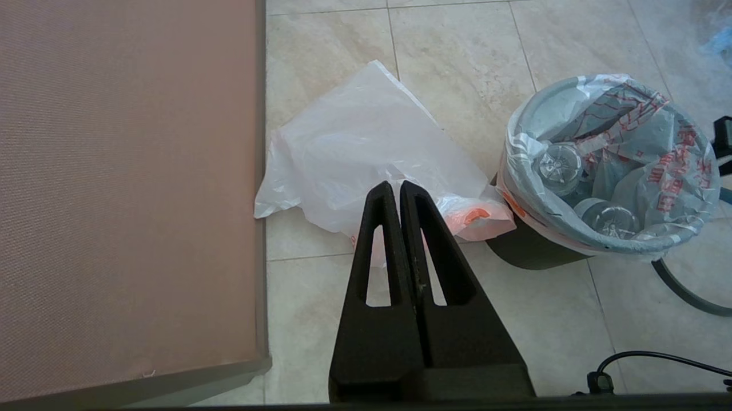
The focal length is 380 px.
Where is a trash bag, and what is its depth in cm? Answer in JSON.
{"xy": [649, 174], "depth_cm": 49.4}
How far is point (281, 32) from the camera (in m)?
0.883
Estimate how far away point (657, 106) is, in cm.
49.6
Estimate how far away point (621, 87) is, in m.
0.505
